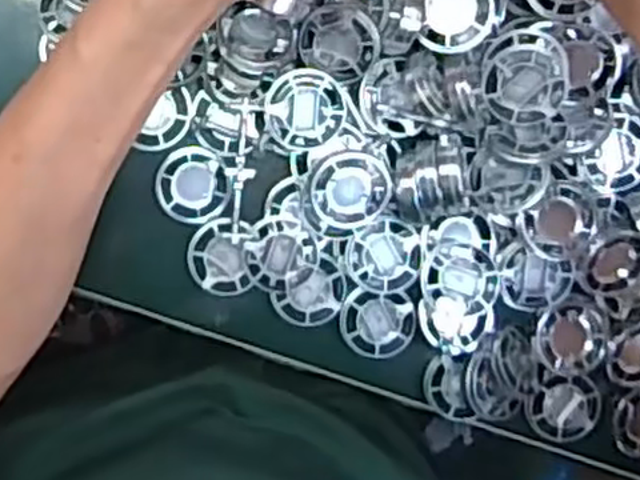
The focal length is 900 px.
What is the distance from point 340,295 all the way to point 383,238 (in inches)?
1.51

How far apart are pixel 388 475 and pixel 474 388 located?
72mm

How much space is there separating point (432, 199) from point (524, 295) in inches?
3.04

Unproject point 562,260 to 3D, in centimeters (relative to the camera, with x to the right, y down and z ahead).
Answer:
(12.2, 1.0, 48.2)

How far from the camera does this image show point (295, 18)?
43.5 cm

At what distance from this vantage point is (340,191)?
441 millimetres

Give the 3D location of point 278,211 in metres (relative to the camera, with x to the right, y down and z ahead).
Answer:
(-0.022, -0.015, 0.466)

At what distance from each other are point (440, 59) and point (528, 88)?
0.044 metres

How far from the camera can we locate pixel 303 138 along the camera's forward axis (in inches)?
17.68

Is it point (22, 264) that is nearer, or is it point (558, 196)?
point (22, 264)

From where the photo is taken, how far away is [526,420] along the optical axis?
50.9 cm

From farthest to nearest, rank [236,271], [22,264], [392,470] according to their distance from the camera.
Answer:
[392,470], [236,271], [22,264]

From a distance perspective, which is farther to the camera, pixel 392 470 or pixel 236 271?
pixel 392 470

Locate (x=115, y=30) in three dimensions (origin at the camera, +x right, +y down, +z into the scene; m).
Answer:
(-0.080, -0.082, 0.340)

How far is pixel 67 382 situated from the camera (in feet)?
1.773

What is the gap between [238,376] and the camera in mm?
514

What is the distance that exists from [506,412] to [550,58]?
7.37 inches

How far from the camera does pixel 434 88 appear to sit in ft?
1.464

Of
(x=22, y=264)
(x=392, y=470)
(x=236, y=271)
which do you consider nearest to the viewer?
(x=22, y=264)

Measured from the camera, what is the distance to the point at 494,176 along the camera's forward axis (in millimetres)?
470

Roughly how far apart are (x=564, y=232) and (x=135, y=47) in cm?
24.6

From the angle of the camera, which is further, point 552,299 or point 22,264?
point 552,299

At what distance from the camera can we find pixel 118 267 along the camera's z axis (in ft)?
1.540
